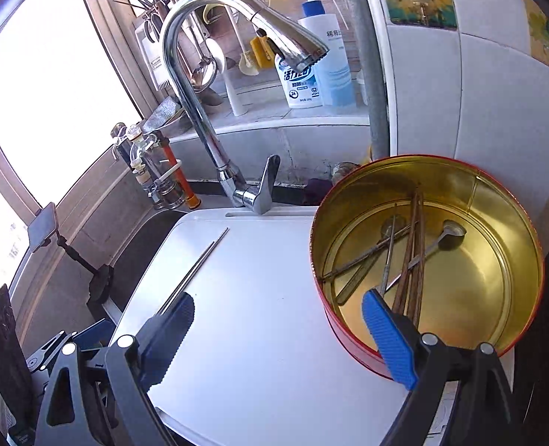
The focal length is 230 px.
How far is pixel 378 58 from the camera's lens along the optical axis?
19.9 cm

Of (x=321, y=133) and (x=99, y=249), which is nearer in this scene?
(x=321, y=133)

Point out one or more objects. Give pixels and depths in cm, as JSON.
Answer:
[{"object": "red tin", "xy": [426, 251], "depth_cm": 24.6}]

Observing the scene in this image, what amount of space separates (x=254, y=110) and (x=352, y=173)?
0.341 m

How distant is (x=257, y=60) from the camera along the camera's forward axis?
38.1 cm

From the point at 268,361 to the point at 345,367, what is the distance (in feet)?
0.285

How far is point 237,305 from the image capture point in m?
0.286

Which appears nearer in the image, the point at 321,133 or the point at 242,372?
the point at 242,372

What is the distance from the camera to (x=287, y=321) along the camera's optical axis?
25.1 centimetres

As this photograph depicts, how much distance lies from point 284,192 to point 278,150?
0.316ft

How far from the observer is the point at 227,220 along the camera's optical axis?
1.380 ft

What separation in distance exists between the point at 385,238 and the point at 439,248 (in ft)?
0.259

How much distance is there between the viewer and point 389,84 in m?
0.212

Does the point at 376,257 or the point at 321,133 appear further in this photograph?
the point at 321,133

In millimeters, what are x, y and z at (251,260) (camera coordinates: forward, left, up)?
(333, 35, -56)

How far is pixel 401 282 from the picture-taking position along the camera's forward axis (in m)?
0.221

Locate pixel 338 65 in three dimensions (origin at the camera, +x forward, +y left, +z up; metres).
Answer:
(0.286, -0.098, 0.251)

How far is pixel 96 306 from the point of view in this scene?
17.29 inches
